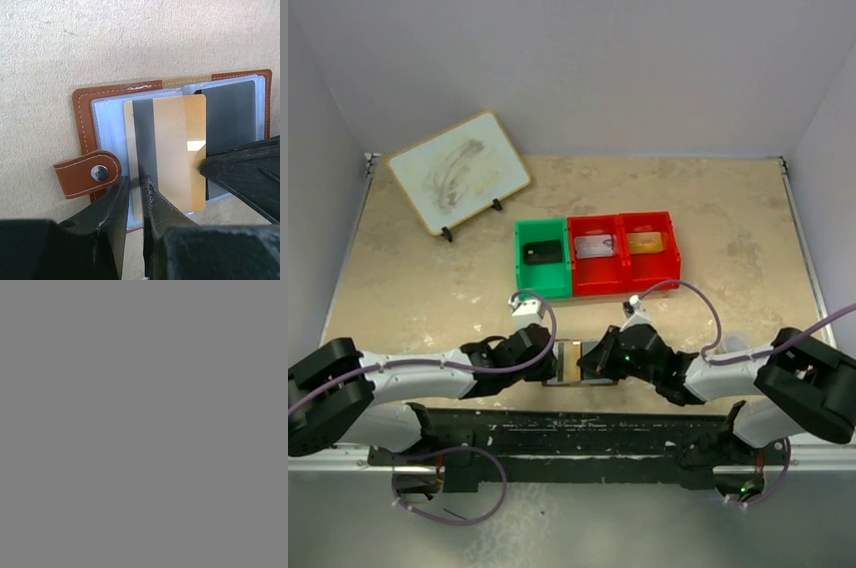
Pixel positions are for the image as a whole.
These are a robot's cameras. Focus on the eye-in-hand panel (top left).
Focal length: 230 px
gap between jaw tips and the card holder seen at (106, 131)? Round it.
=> Approx. 4 cm.
